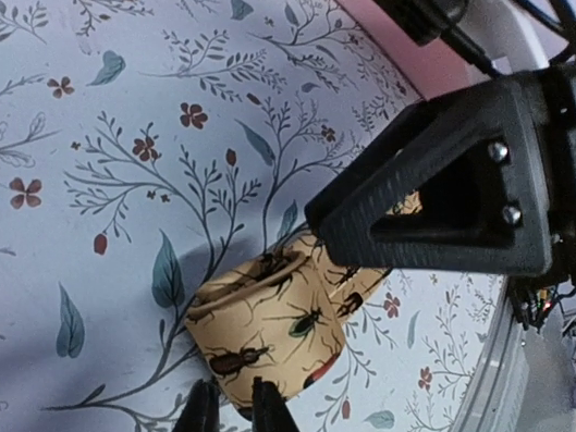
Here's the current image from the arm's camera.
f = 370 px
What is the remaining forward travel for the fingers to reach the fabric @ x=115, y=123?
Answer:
9.9 cm more.
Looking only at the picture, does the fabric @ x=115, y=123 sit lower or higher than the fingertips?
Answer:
The fabric @ x=115, y=123 is higher in the picture.
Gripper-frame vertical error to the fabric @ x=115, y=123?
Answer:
The gripper should go 5.3 cm up.
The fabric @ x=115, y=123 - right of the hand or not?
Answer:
Nope.
